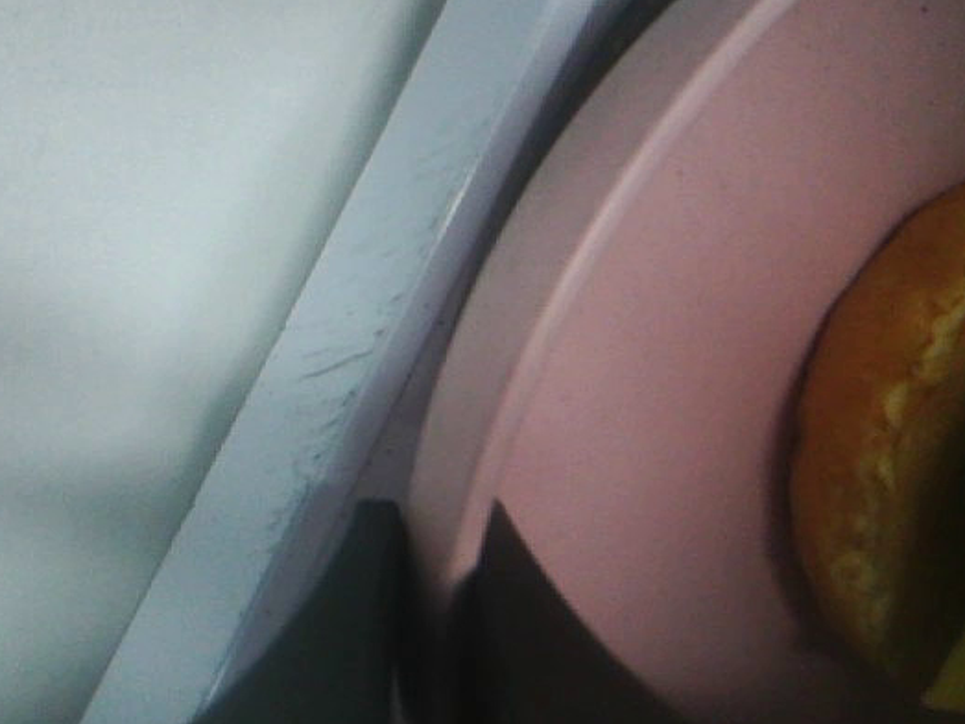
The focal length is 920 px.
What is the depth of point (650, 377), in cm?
12.5
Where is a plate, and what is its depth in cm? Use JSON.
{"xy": [657, 344], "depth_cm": 12.4}
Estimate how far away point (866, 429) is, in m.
0.132
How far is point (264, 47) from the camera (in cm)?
16.4
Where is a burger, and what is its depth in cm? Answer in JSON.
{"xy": [906, 475], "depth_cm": 13.1}
